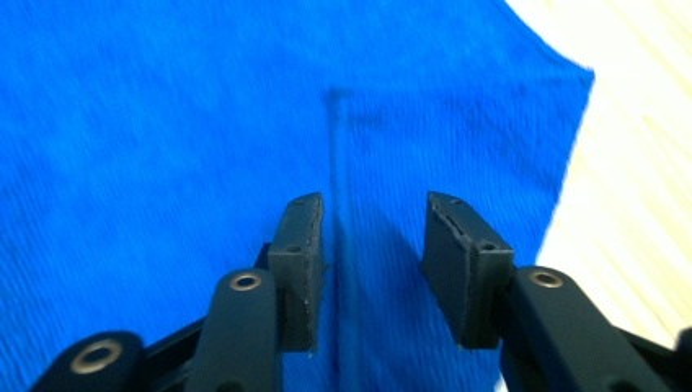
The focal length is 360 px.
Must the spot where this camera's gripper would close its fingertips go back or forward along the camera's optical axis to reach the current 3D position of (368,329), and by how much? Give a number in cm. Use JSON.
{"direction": "back", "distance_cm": 1.8}

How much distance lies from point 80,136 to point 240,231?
2.70 inches

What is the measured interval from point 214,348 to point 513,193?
12.3cm

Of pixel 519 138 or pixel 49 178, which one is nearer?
pixel 49 178

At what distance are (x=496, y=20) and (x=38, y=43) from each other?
7.58 inches

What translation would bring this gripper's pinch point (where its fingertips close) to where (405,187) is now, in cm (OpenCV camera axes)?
(1.1, -0.9, 0.7)

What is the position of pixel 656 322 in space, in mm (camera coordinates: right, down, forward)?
(116, 47, 132)

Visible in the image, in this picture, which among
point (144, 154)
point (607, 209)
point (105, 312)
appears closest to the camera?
point (105, 312)

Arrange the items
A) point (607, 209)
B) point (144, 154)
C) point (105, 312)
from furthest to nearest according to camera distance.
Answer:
point (607, 209) > point (144, 154) > point (105, 312)

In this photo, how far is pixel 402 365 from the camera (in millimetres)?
92

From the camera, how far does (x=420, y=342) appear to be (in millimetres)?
94

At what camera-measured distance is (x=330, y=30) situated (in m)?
0.151

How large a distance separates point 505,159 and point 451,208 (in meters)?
0.069

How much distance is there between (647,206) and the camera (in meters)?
0.149

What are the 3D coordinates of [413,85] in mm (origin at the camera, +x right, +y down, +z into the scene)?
(28, -46, 148)

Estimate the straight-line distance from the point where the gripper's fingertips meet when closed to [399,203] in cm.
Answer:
1.0

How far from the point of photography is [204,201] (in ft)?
0.345

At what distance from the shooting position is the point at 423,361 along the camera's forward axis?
9.3 centimetres

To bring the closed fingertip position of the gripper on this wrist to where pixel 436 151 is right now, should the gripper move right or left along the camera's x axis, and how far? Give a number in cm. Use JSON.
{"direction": "right", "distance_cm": 2.4}

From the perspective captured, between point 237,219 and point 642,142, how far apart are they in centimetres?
17.9

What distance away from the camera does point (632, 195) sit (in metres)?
0.149

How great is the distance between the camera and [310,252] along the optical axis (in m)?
0.074

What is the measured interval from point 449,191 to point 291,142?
56 mm

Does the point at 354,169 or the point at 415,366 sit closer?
the point at 415,366

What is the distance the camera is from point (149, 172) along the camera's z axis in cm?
10.7

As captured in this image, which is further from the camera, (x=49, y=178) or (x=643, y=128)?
(x=643, y=128)

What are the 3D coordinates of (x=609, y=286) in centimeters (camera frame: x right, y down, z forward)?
(10.0, 3.4, 13.3)
